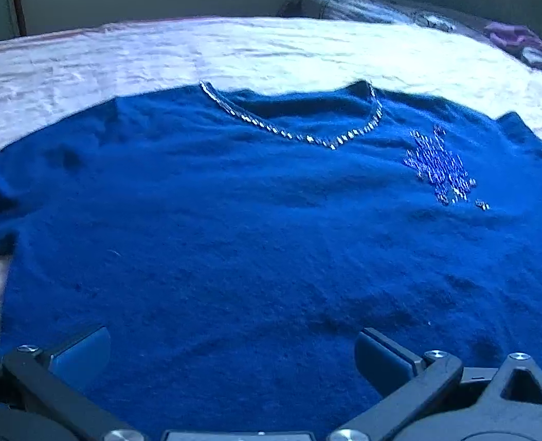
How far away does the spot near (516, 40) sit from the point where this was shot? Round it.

91 centimetres

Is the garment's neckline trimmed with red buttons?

No, the neckline is trimmed with shiny, silvery beads or stones.

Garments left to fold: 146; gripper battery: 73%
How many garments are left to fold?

146 garments

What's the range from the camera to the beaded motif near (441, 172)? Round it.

29 centimetres

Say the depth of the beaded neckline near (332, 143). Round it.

30 centimetres

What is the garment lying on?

It is spread out on a pale, wrinkled cloth that looks like a bedsheet.

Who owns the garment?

I can't tell from the photo.

